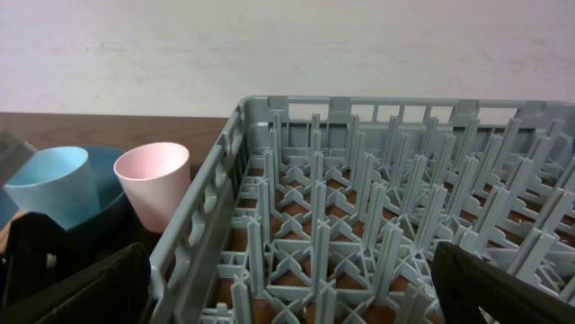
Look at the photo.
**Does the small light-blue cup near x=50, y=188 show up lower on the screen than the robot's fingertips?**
no

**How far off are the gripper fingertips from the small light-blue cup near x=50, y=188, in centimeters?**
28.2 centimetres

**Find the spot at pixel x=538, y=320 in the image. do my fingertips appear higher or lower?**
higher

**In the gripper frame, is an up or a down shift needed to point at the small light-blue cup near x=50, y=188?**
down

